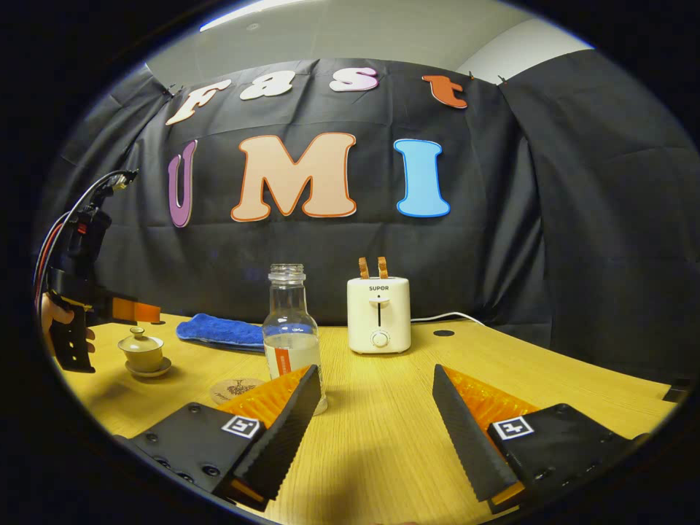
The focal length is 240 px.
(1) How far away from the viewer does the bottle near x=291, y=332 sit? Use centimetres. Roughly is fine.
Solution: I'd say 22 cm.
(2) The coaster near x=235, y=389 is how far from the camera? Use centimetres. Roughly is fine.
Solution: Somewhere near 26 cm.
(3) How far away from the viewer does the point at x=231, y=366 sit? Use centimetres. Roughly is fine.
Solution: It's roughly 34 cm from the lens.
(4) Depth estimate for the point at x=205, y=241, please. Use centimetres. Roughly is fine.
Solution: Looks like 63 cm.
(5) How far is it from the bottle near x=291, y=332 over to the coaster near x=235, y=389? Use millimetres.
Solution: That's roughly 170 mm.
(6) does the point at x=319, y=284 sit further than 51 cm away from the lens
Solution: Yes.
